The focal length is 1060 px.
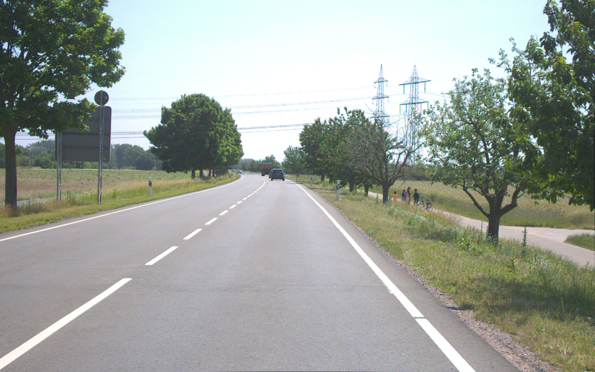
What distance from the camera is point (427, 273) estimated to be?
15962mm

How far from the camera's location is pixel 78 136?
142 ft

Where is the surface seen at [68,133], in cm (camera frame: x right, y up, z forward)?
(-924, 198, 4313)

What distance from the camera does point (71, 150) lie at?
43.4 m

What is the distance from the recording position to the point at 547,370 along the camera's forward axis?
8.15 meters

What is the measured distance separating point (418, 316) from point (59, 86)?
29.7m

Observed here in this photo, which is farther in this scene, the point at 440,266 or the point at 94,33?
the point at 94,33

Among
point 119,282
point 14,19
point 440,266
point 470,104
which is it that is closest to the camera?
point 119,282

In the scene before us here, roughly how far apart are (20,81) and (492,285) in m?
23.7

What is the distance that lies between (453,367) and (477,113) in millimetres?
22404

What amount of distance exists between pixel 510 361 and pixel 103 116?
3637 cm

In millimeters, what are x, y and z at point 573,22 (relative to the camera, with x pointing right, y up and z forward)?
(3450, 1974, 13200)

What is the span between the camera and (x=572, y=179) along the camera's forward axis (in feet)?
49.5

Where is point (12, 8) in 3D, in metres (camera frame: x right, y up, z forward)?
(-8.95, 5.45, 33.60)

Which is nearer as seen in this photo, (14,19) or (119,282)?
(119,282)

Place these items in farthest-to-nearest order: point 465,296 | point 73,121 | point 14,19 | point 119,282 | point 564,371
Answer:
1. point 73,121
2. point 14,19
3. point 119,282
4. point 465,296
5. point 564,371

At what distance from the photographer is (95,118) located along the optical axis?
37918 millimetres

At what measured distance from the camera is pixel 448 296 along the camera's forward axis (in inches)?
516

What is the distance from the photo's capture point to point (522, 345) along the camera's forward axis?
9.44 meters

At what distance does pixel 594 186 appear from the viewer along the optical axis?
13.5m

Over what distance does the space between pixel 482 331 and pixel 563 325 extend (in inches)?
43.5

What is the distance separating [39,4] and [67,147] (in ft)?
23.0

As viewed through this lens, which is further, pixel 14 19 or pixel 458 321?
pixel 14 19
